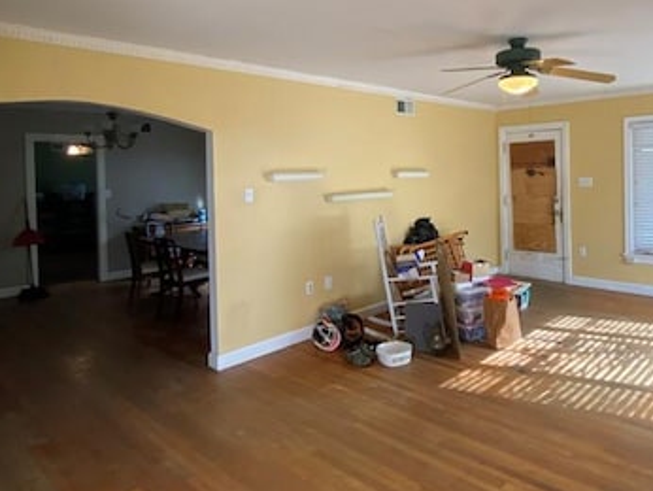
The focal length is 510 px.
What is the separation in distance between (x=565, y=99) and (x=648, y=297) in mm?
2555

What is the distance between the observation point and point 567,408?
3.24 metres

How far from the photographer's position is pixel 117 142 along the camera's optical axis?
7.65m

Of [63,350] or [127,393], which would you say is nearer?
[127,393]

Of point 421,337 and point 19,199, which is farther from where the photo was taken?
point 19,199

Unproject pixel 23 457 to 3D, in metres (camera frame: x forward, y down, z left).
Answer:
(3.25, 1.13, 1.62)

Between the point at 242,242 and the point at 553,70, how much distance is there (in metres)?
2.79

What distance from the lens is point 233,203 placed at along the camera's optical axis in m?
4.29

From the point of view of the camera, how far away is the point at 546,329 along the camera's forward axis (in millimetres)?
4770

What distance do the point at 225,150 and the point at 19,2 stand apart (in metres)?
1.73

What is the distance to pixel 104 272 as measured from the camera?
26.5 feet

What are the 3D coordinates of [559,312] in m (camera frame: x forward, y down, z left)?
(5.24, 0.69, -2.49)

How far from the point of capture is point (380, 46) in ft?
11.4

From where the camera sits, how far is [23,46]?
10.5ft

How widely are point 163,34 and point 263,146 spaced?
4.33ft

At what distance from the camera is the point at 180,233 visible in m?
6.84

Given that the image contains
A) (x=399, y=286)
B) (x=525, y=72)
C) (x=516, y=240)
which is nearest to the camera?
(x=525, y=72)

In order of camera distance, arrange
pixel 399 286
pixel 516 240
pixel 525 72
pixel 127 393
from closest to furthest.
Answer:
1. pixel 525 72
2. pixel 127 393
3. pixel 399 286
4. pixel 516 240

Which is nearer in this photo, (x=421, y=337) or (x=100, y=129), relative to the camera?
(x=421, y=337)

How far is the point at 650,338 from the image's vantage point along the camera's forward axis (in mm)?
4317

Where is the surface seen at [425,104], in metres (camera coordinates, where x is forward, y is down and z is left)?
(5.82, -1.70, -1.21)

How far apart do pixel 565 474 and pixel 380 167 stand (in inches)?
137

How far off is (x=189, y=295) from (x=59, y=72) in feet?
12.9
